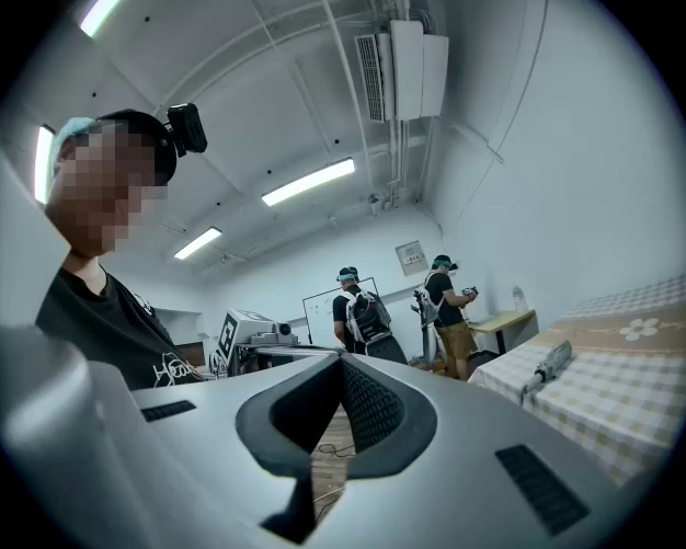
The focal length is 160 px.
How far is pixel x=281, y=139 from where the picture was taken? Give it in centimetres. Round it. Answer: 169 cm
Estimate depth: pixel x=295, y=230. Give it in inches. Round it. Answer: 116 in
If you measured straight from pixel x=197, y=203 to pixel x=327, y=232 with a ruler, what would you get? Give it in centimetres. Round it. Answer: 240 cm
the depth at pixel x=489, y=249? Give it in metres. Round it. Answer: 1.60 m
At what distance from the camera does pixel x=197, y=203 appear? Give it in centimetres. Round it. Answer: 208 cm
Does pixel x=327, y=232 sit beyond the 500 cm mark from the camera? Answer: no
